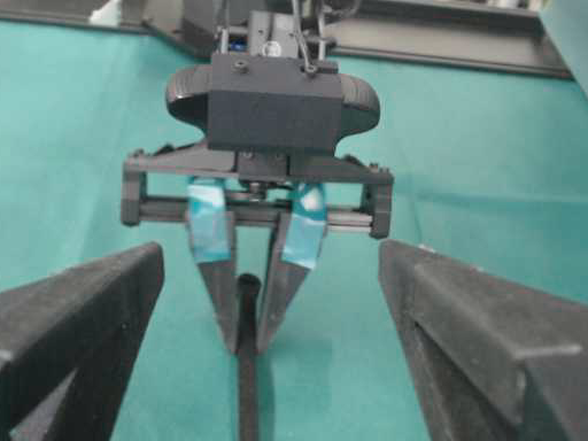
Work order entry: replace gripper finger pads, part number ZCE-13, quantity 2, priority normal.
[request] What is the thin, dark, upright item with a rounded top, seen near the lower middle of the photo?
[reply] It looks like a slim black rod or stick with a rounded end.
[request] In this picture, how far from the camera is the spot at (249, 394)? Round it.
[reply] Close to 41cm.
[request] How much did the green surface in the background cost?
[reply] The photo can't tell us that.
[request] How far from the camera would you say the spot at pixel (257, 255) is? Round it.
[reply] It's roughly 52cm from the lens.
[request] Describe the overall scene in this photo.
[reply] A dark mechanical gripper with two angled fingers, each wrapped with shiny blue-green tape, faces the camera above a green surface. A slim black rod stands between the fingertips, and two large dark grey jaws frame the view from the left and right. A metal rail or frame runs along the top of the background.
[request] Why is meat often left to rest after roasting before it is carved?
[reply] Resting helps the meat hold on to its juices when it is cut.
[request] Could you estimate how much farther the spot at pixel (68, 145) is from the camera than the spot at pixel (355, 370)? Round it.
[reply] Around 15cm, I think.
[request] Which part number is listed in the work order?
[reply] ZCE-13
